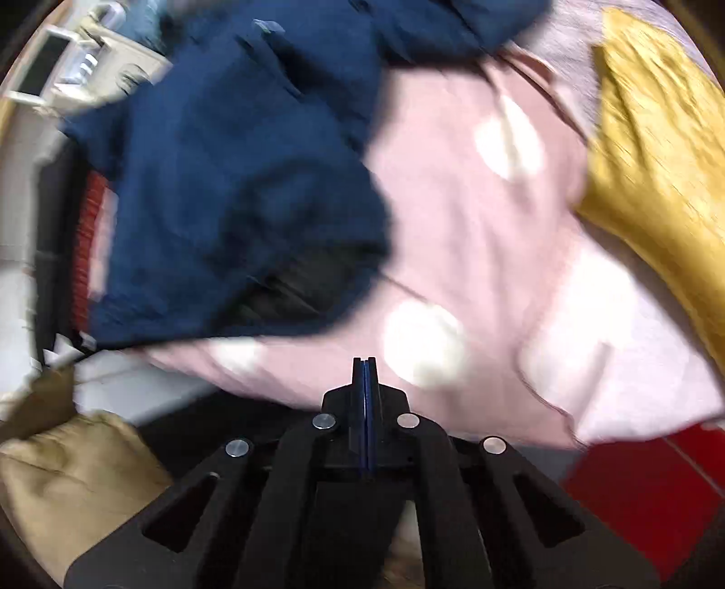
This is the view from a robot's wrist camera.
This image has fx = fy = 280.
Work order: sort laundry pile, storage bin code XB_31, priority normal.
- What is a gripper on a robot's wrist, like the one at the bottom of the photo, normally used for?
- It is used for grasping and holding objects.
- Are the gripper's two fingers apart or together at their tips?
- The fingertips are together, so the gripper is closed or nearly closed.
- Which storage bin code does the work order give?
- XB_31
- depth from camera for point (286, 373)
In centimetres, please. A rough figure will do. Write numbers in words.
- twenty-seven centimetres
- Check whether the pink blanket at (476, 254) lies at a greater depth than point (320, 438). (yes/no)
- yes
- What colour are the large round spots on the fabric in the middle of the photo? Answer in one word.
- White
